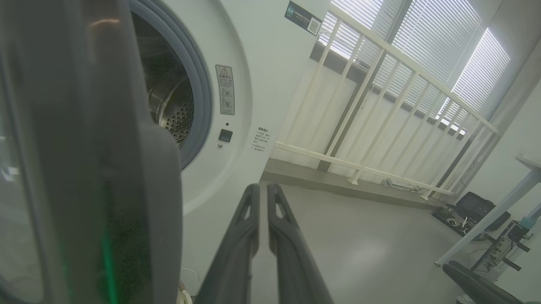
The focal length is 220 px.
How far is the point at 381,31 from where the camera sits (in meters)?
1.556

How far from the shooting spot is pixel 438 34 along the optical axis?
1.733 metres

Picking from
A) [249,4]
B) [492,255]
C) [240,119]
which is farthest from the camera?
[492,255]

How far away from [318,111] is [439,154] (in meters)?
1.651

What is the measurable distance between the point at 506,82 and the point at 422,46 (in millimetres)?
1426

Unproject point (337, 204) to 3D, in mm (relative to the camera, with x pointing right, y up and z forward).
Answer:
(471, -370, 1543)

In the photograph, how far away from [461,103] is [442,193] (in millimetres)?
1108

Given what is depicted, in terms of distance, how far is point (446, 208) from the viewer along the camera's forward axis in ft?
8.324

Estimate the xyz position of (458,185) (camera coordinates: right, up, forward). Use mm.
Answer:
(2345, -412, 2699)

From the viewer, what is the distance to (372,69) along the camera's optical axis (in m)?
1.601

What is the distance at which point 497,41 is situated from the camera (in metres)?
1.991

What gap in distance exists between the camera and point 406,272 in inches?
42.98

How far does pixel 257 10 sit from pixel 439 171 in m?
2.869

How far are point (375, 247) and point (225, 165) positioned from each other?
113.0 centimetres

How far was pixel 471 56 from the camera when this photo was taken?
6.412 feet

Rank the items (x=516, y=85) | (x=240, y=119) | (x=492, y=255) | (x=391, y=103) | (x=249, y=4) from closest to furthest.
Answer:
(x=249, y=4) < (x=240, y=119) < (x=492, y=255) < (x=391, y=103) < (x=516, y=85)

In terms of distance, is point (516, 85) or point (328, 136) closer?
point (328, 136)

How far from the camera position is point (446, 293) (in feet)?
3.428

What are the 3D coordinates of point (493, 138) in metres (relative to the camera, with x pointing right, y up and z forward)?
(2.633, 0.162, 2.550)

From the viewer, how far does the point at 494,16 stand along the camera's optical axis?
72.87 inches

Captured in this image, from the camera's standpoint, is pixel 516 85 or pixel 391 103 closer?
pixel 391 103

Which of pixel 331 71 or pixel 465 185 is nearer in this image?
pixel 331 71

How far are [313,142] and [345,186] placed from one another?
445 millimetres
